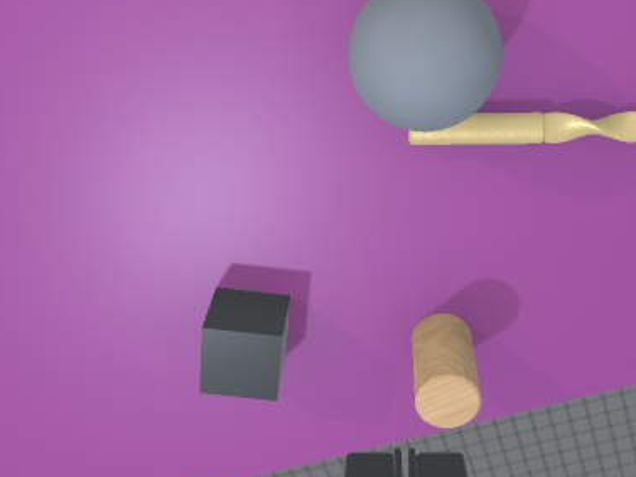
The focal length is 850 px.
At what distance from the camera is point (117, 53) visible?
13.90 inches

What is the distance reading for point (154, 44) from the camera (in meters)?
0.350

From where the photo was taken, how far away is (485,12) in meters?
0.297

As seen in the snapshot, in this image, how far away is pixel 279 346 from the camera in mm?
370

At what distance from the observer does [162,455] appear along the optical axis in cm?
44.8

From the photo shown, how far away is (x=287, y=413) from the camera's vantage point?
16.95 inches

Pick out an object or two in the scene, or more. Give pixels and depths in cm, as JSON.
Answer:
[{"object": "ball", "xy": [425, 53], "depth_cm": 28.7}, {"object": "cylinder", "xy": [444, 371], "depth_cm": 35.6}, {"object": "block", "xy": [243, 344], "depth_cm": 37.1}]

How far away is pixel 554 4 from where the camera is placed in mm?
331
